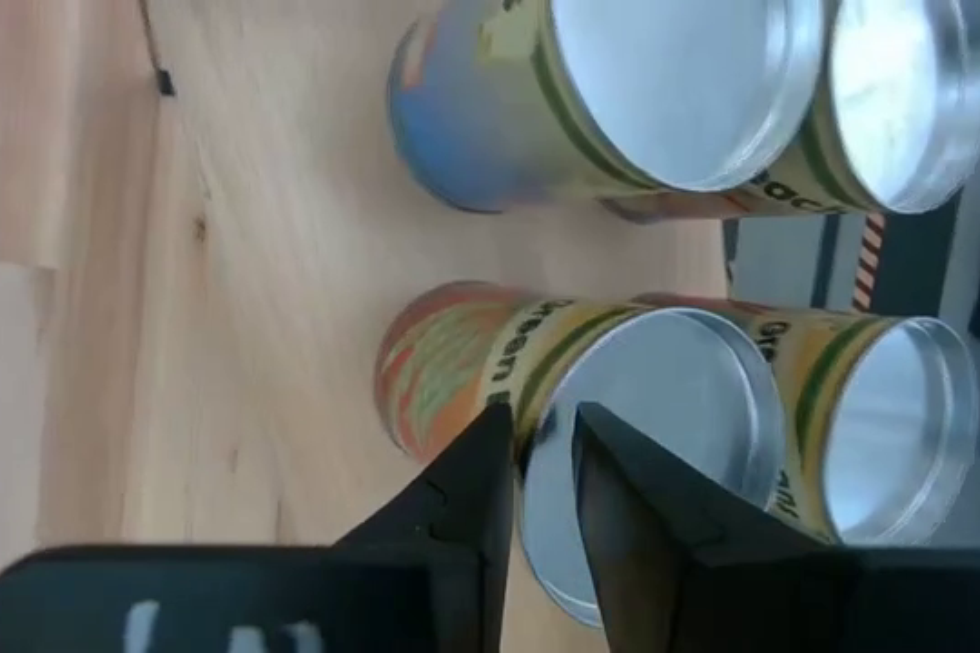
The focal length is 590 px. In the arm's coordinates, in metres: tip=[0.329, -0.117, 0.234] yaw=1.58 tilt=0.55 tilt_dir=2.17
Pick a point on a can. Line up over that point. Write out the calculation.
Can: pixel (527, 127)
Going straight down, the gripper lands at: (548, 434)
Error right in the image ≈ 0.005 m, after correcting for the viewing angle (in raw pixels, the point is left of the landing spot)
Error up in the image ≈ 0.060 m
Image right, in the arm's axes = (cos(yaw), sin(yaw)) = (cos(1.58), sin(1.58)) = (-0.009, 1.000)
Image up, in the arm's axes = (-sin(yaw), cos(yaw)) = (-1.000, -0.009)
Move = error right * image right + error up * image up = 0.005 * (-0.009, 1.000) + 0.060 * (-1.000, -0.009) = (-0.060, 0.004) m
Target = tip + move = (0.329, -0.117) + (-0.060, 0.004) = (0.269, -0.113) m
Length of the move = sqrt((-0.060)^2 + 0.004^2) = 0.060 m
Lined up before the move (within 0.02 m)? 0.060 >= 0.02, so no
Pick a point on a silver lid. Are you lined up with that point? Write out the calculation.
Silver lid: pixel (692, 71)
Going straight down, the gripper lands at: (548, 434)
Error right in the image ≈ 0.030 m
Error up in the image ≈ 0.069 m
Image right, in the arm's axes = (cos(yaw), sin(yaw)) = (cos(1.58), sin(1.58)) = (-0.009, 1.000)
Image up, in the arm's axes = (-sin(yaw), cos(yaw)) = (-1.000, -0.009)
Move = error right * image right + error up * image up = 0.030 * (-0.009, 1.000) + 0.069 * (-1.000, -0.009) = (-0.069, 0.029) m
Target = tip + move = (0.329, -0.117) + (-0.069, 0.029) = (0.260, -0.088) m
Length of the move = sqrt((-0.069)^2 + 0.029^2) = 0.075 m
Lined up (within 0.02 m)? 0.075 >= 0.02, so no
